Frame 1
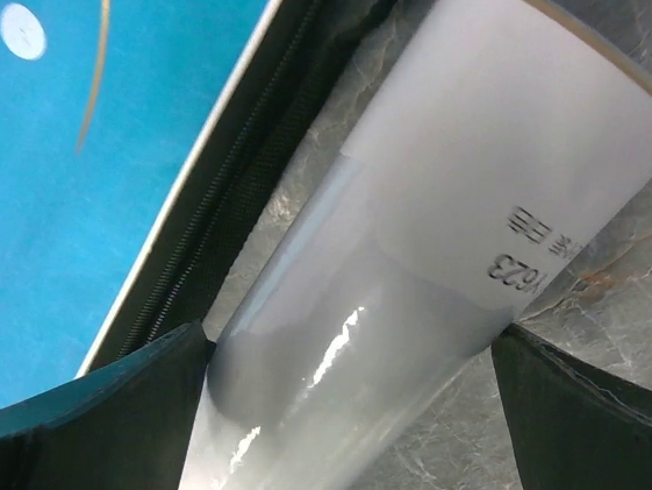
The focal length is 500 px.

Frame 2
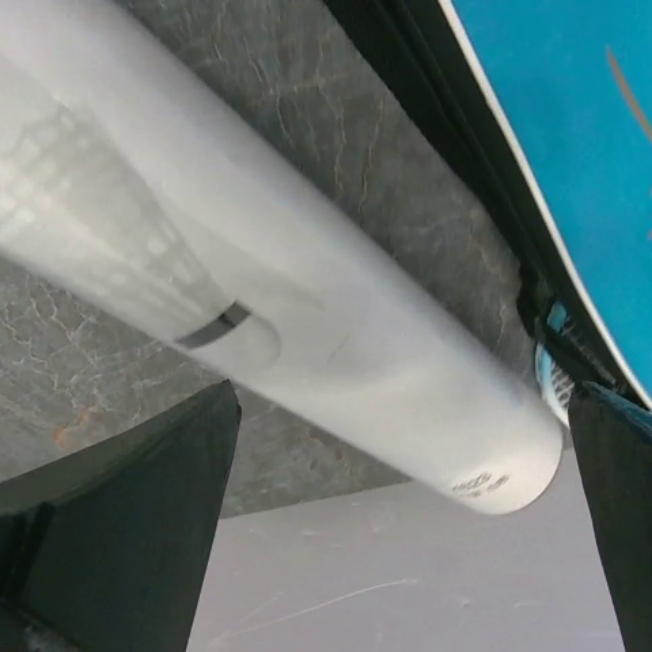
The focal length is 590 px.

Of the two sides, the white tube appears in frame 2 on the left.
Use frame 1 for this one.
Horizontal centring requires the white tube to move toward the left.
